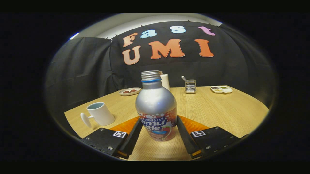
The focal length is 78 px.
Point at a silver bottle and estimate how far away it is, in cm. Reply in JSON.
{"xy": [156, 106], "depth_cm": 10.2}
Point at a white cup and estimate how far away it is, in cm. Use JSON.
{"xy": [100, 113], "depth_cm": 19.9}
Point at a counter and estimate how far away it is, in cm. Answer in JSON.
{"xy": [218, 108], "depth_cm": 23.0}
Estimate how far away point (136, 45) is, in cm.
84.4
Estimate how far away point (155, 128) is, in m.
0.11
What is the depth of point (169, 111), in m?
0.11
